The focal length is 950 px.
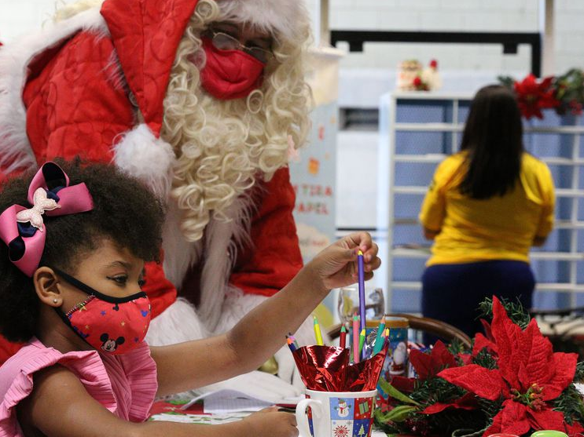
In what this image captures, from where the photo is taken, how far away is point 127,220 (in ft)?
4.31

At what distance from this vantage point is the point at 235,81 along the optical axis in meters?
2.00

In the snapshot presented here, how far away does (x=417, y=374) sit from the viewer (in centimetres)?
139

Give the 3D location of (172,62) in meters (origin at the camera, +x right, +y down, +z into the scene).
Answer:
(-0.24, -0.32, 1.94)

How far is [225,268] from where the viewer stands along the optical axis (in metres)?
2.05

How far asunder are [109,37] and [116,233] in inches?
30.8

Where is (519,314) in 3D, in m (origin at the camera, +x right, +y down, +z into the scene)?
(0.32, 0.13, 1.32)

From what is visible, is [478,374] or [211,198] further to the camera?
[211,198]

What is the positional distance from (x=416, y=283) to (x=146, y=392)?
13.9 feet

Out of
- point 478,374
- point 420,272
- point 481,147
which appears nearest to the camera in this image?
point 478,374

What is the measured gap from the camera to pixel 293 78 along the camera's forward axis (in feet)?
6.82

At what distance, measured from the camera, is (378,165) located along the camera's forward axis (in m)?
6.54

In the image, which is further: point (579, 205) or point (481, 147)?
point (579, 205)

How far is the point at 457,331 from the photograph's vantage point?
90.0 inches

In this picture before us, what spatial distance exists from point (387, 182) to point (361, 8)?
1.40 m

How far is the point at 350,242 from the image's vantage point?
1.41 m

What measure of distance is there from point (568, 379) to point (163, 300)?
0.84 metres

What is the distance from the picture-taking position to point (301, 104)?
6.87 ft

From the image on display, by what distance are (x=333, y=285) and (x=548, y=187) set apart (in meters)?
2.35

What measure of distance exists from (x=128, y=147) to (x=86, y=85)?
0.55ft

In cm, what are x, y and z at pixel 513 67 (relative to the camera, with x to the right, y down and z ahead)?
(152, -104, 657)

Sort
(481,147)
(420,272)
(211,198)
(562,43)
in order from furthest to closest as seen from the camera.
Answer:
(562,43)
(420,272)
(481,147)
(211,198)

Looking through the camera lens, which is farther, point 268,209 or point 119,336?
point 268,209
